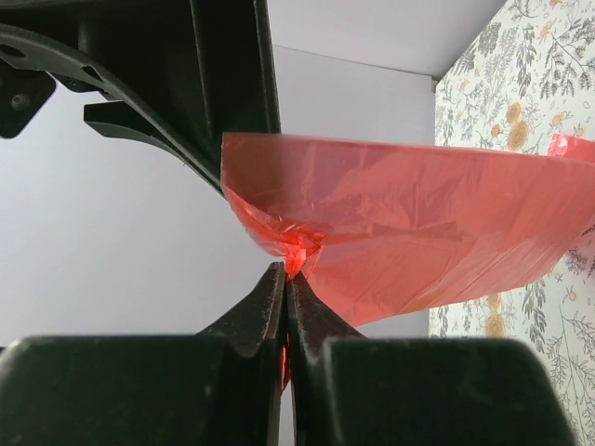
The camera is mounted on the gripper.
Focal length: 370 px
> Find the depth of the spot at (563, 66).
43.0 cm, roughly.
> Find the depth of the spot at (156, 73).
12.8 cm, roughly.
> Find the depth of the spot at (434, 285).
21.1 cm, roughly.
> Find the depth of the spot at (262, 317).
8.8 cm, roughly.
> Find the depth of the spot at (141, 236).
66.4 cm, roughly.
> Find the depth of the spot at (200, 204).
68.9 cm, roughly.
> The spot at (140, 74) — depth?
Around 12.8 cm.
